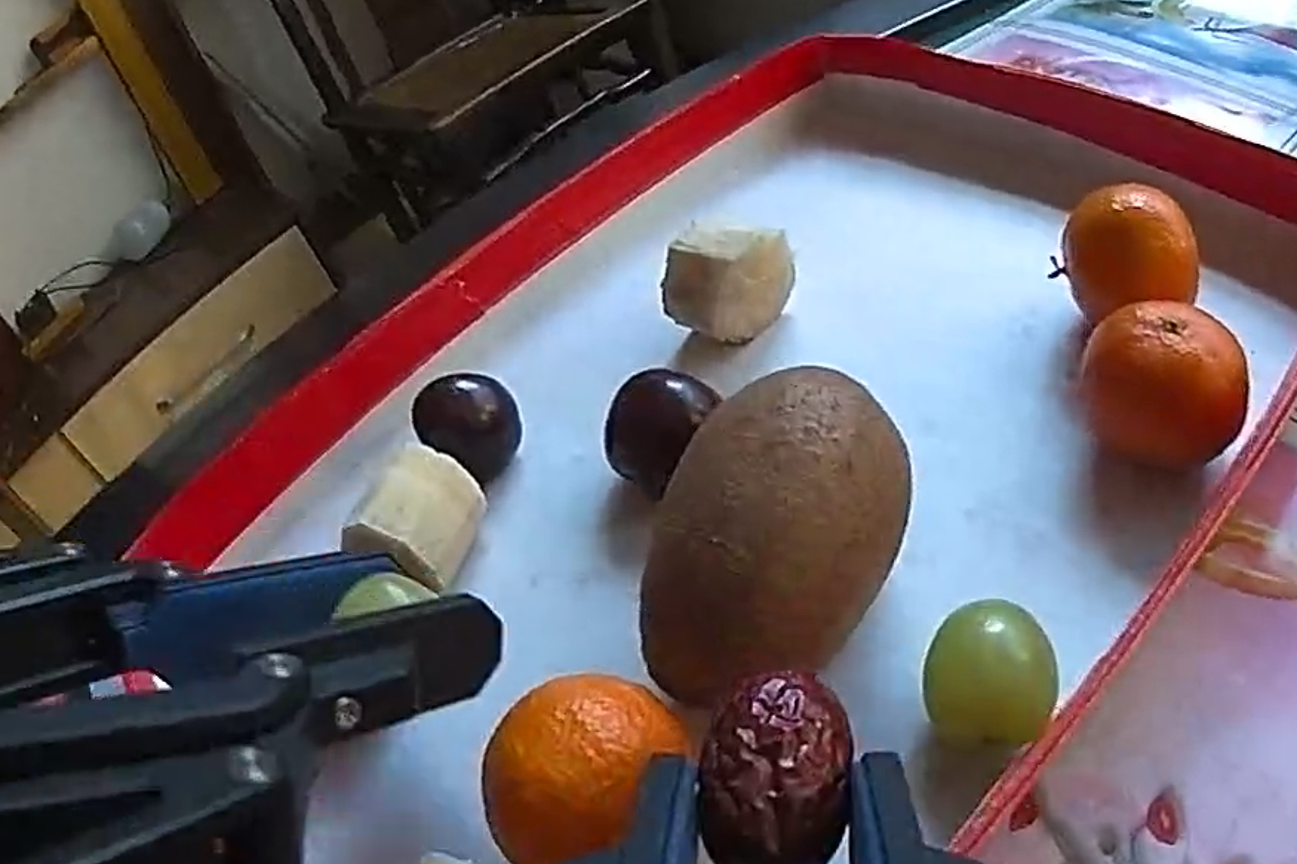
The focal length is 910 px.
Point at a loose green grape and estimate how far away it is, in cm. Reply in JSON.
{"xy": [989, 673], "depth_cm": 14.0}
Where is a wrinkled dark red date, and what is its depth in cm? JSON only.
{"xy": [774, 777], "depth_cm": 11.5}
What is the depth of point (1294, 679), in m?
0.148
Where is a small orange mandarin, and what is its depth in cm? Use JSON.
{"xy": [581, 769], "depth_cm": 12.8}
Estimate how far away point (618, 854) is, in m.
0.098
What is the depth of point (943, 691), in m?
0.145
